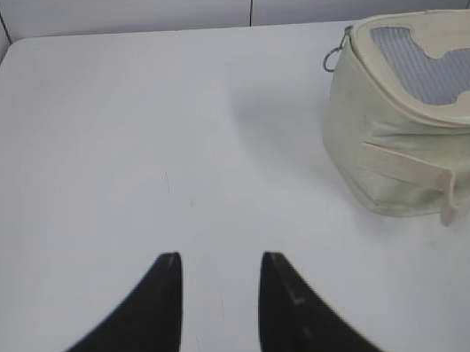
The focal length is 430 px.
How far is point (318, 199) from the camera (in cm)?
46.8
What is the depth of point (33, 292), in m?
0.405
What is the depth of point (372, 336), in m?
0.371
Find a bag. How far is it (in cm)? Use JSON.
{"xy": [410, 126], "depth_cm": 36.0}
